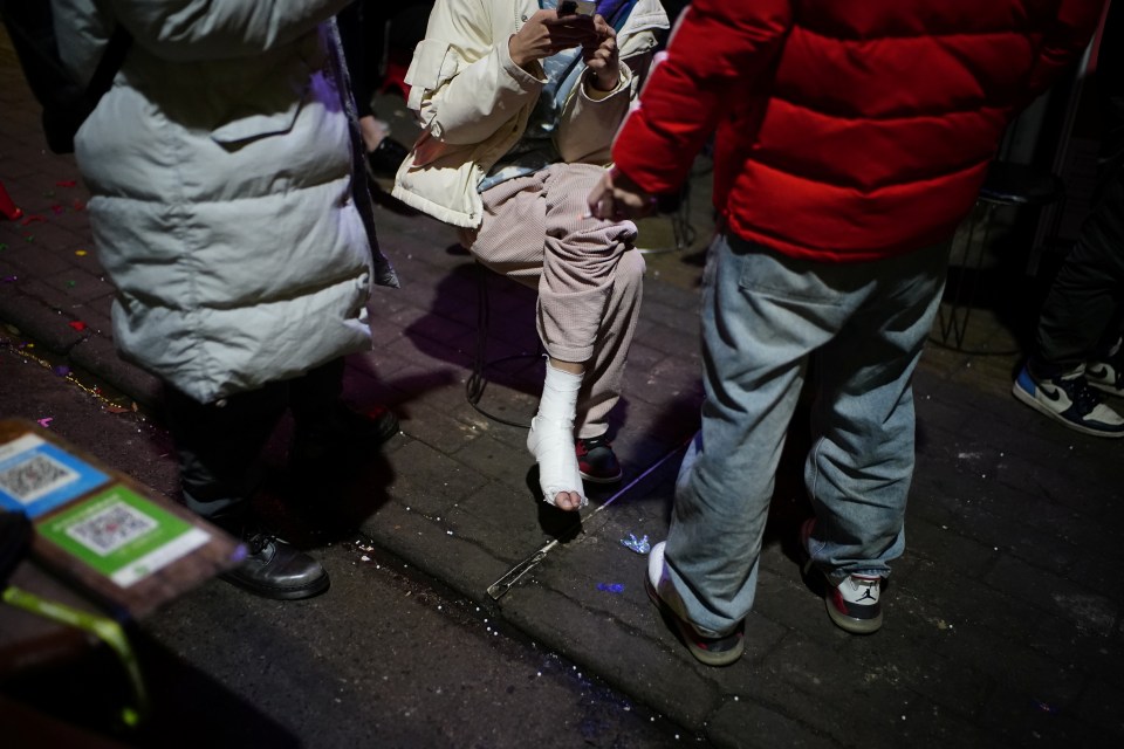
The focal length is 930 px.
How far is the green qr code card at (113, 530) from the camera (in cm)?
147.7
